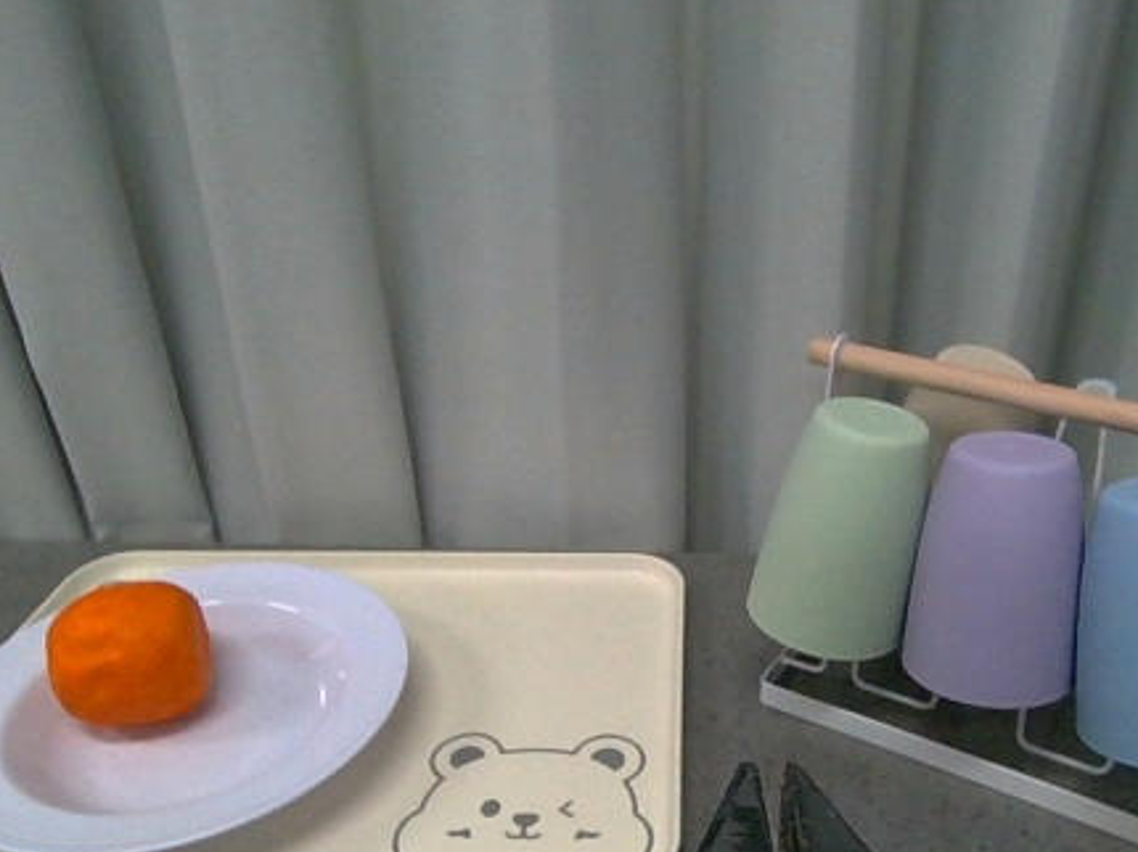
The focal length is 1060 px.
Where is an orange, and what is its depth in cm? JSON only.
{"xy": [128, 646], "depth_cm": 49.3}
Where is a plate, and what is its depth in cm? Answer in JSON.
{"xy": [33, 781], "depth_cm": 48.1}
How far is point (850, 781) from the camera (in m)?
0.50
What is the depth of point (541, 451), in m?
0.66
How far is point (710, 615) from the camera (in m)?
0.63
